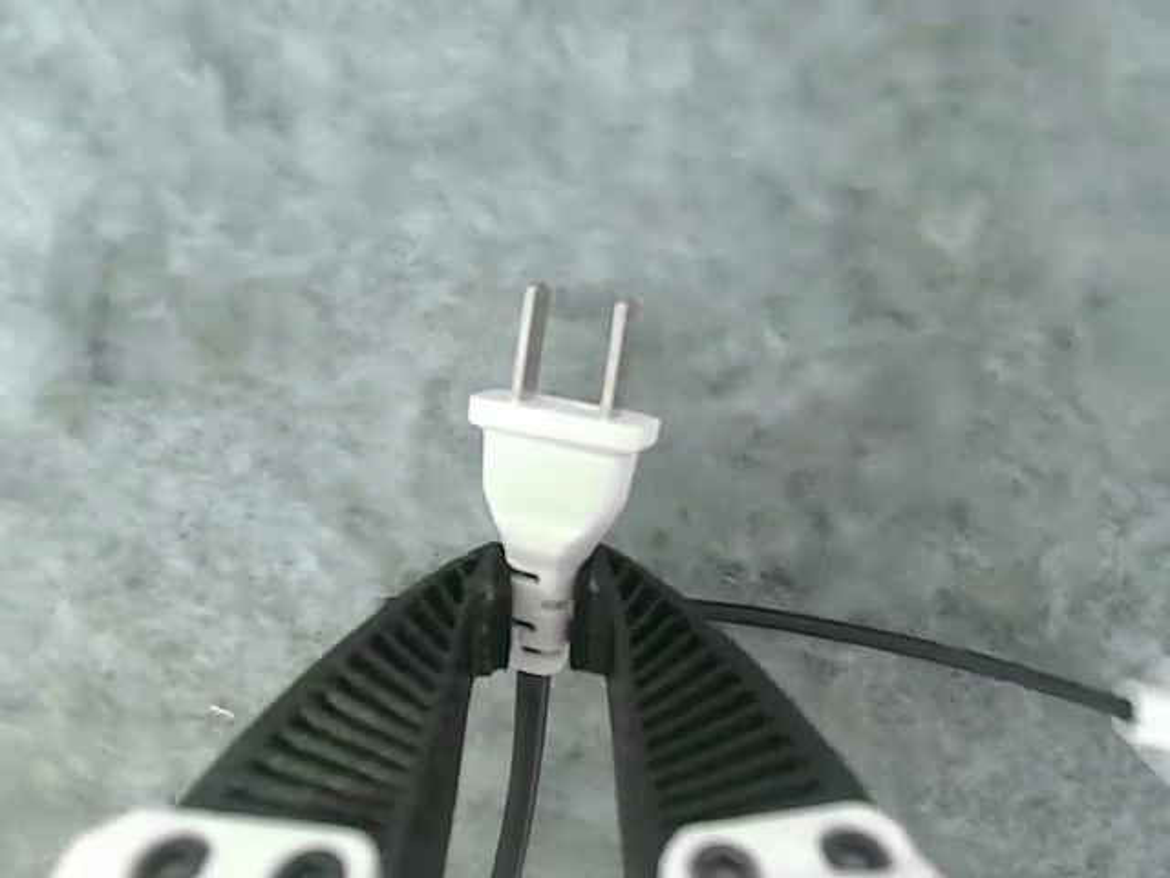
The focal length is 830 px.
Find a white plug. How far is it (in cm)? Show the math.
Pixel: (558, 456)
Opposite edges: (482, 449), (623, 506)
Apparent size = sqrt((623 - 482)^2 + (506 - 449)^2) = 152 px
Actual size ≈ 2.1 cm
Depth = focal length * actual size / apparent size = 830 * 2.1 / 152 = 11.5 cm
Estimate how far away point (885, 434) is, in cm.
14.2
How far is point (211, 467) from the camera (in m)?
0.14
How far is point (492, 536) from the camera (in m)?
0.14
